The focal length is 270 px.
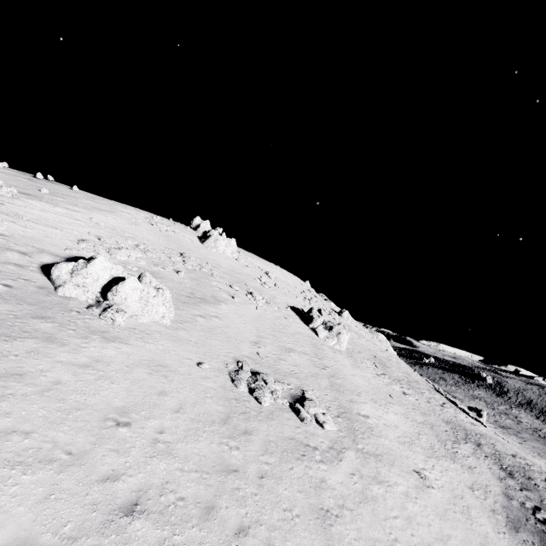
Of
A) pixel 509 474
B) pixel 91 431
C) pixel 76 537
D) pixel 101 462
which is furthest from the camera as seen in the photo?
pixel 509 474

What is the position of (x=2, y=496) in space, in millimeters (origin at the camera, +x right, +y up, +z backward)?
(-6329, -5233, -6379)

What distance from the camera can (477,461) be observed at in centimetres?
2136

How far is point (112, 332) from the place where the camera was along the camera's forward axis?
14.3 meters

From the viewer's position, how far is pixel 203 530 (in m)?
7.72

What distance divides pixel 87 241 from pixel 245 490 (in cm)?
2273

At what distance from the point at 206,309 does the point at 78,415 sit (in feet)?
46.7

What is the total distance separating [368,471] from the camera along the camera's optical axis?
1416 centimetres

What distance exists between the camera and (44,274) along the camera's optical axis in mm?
16391

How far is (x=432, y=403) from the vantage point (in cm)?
3083

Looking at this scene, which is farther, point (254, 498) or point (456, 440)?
point (456, 440)

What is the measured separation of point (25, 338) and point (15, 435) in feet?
16.3

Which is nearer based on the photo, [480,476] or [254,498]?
[254,498]

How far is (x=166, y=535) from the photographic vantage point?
7.18 metres

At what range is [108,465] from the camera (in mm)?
8172

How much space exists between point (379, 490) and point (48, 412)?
14.4 metres

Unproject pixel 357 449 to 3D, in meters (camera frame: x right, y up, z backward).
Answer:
(4.80, -10.06, -15.59)

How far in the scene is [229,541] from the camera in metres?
7.78

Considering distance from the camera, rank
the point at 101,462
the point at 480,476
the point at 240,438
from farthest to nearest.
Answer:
the point at 480,476 → the point at 240,438 → the point at 101,462

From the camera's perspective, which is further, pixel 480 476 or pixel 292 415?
pixel 480 476

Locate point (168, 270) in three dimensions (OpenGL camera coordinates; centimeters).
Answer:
(-1025, 21, -2677)

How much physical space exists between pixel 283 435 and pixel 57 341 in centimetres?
1117

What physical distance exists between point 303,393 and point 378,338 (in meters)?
59.9
